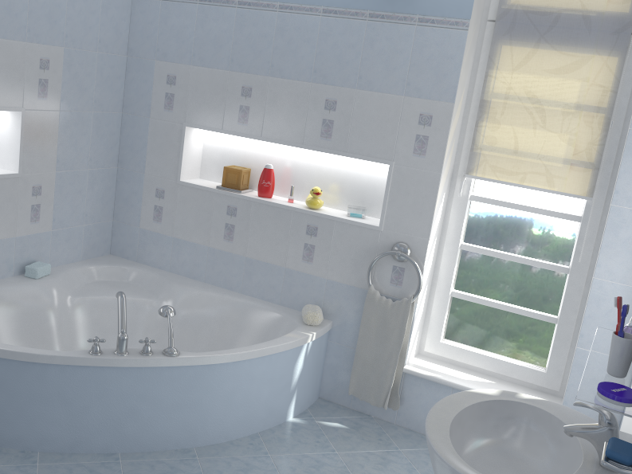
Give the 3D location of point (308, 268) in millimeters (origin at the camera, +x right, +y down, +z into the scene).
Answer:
(-44, 167, 3808)

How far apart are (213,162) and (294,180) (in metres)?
0.55

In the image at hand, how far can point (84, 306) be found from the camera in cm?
382

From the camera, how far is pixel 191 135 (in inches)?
161

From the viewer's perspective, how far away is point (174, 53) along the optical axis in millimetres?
3991

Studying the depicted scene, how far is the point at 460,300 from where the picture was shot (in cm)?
369

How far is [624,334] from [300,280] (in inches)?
91.7

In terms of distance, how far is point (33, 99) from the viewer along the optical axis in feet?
11.7

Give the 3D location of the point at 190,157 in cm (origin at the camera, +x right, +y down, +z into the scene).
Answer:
(-74, -47, 413)

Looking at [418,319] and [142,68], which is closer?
[418,319]

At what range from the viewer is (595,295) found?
3209mm

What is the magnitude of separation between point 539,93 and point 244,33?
5.09 feet

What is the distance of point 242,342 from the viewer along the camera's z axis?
387 centimetres

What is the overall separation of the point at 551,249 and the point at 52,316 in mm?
2552

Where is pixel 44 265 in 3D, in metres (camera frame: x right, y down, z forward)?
(-1.47, 0.16, 3.78)

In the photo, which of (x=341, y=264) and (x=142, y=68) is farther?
(x=142, y=68)

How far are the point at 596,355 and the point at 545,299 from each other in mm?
1746

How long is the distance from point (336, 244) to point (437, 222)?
53 cm

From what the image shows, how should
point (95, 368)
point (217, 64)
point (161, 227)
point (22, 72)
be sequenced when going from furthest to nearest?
point (161, 227) > point (217, 64) > point (22, 72) > point (95, 368)

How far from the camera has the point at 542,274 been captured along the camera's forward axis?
3.49m

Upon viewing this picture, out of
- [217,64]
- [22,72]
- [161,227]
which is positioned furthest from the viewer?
[161,227]

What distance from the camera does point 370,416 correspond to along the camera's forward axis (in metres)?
3.76
